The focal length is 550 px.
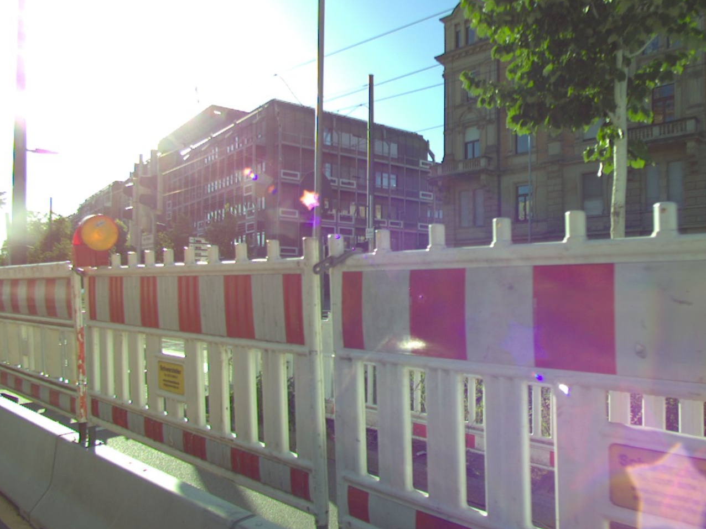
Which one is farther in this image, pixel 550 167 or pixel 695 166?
pixel 550 167

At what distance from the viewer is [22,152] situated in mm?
13753

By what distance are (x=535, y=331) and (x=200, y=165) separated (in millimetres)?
68961

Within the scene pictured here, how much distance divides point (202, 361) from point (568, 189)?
82.7 feet

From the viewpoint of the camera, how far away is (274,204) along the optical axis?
199 feet

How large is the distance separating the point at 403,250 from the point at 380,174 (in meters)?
68.7

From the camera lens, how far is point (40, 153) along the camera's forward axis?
46.2 feet

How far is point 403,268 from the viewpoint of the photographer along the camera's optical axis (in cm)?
159

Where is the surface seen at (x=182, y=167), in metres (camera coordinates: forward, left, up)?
(78.61, 23.48, 13.09)

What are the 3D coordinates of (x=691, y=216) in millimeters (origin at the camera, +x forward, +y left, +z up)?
(25273, -16149, 2228)

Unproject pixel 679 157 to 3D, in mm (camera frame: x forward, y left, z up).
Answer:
(25955, -15915, 5092)

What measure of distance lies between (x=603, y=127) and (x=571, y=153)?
28.1 metres

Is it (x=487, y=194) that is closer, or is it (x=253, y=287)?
(x=487, y=194)

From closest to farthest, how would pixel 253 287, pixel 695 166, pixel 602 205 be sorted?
1. pixel 695 166
2. pixel 602 205
3. pixel 253 287

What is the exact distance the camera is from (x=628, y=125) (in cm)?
386

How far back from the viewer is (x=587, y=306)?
28.9 meters

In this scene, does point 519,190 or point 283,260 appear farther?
point 519,190

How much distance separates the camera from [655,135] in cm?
403

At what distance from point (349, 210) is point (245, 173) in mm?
12909

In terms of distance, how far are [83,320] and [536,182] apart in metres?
24.3

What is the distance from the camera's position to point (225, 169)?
217 ft

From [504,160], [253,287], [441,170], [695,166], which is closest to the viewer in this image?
[695,166]

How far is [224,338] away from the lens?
1575 cm
